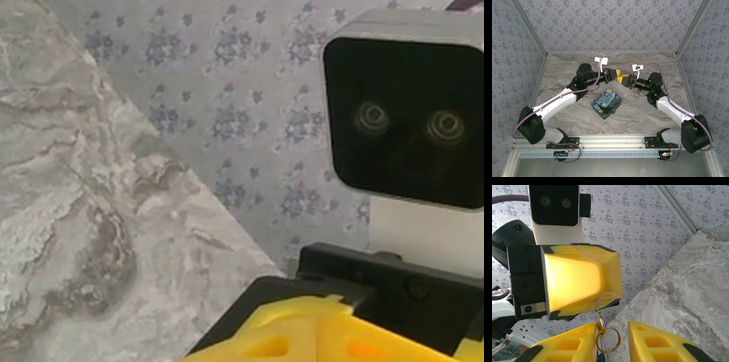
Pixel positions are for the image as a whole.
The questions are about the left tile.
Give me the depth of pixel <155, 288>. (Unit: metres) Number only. 0.569
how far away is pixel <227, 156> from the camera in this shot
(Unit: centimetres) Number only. 76.6
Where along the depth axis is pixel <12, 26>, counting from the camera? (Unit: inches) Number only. 25.8
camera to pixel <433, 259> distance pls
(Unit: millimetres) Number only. 169
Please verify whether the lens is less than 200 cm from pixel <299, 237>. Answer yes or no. yes
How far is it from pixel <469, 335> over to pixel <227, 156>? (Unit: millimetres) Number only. 639
